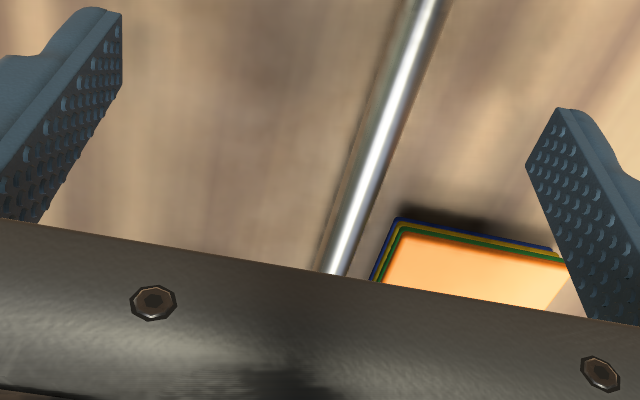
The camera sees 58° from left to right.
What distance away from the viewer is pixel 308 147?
200 mm

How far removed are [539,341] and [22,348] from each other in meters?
0.055

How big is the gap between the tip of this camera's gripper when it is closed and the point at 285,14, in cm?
3.7

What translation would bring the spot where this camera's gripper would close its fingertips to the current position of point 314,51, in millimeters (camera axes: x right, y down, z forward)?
(-7, -18, 27)

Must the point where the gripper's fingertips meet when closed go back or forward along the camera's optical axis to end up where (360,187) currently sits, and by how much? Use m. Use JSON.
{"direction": "forward", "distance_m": 0.043}

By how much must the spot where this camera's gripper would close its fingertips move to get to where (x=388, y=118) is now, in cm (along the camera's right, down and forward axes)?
(1.6, 0.3, 2.6)

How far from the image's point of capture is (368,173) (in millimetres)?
189

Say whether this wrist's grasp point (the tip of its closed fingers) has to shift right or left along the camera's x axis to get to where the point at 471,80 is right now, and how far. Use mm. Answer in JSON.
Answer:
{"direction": "right", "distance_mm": 43}

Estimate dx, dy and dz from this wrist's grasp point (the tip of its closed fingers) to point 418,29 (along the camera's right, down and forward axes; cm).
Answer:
(2.2, -1.9, 0.8)

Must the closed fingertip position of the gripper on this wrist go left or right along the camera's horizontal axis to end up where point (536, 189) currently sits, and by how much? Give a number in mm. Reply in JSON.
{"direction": "right", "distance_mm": 52}

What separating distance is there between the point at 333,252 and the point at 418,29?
0.293 feet

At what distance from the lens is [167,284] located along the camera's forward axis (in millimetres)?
62

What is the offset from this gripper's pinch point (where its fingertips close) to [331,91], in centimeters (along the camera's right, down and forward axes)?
(-0.1, -0.8, 3.6)

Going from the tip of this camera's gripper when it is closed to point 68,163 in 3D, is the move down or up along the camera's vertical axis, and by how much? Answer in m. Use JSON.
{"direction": "down", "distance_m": 0.020}

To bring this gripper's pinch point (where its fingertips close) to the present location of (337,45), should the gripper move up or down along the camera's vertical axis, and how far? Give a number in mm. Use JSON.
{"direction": "up", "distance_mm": 20}

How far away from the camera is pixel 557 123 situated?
14.8 centimetres

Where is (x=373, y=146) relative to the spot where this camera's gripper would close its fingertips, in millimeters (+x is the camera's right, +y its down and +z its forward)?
(12, 10, 33)

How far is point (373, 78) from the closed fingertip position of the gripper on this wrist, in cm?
3.6

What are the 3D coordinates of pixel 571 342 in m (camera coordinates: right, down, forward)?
(0.030, 0.017, 0.068)
